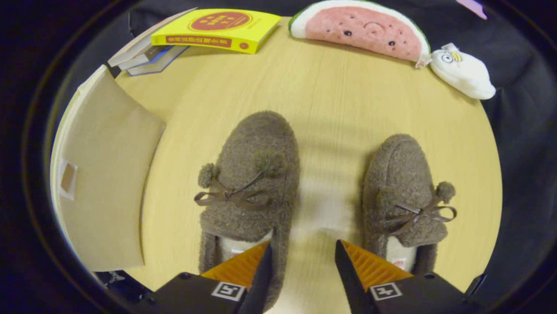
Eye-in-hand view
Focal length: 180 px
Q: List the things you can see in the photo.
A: I can see a pair of slippers, a watermelon-slice plush, a small white plush, a yellow book with other books, a beige box-like object and a wooden table, along with the gripper's jaws.
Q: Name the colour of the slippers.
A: The slippers are greyish brown.
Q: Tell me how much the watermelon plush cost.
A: I can't tell from the photo how much the watermelon plush cost.
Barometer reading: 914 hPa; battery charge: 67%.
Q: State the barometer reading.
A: 914 hPa
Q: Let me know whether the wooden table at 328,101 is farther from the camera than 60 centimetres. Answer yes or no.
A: No
